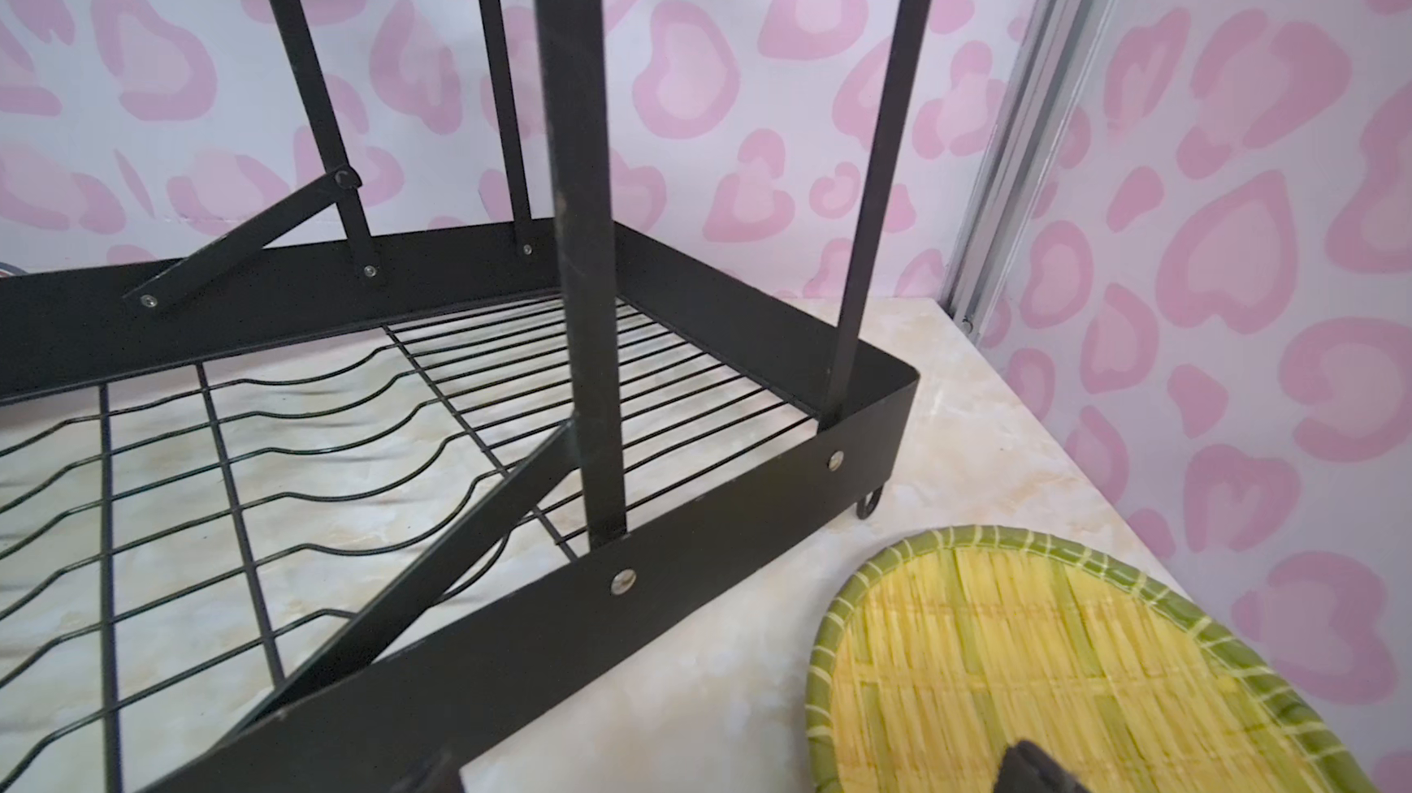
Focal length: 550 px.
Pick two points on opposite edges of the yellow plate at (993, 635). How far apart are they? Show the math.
Physical size ≈ 17.9 cm
Edge pixels: (808, 737), (1337, 739)
Apparent size = √((1337 − 808)² + (739 − 737)²) = 529 px
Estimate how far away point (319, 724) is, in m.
0.112
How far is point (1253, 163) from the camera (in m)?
0.276
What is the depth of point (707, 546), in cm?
17.6
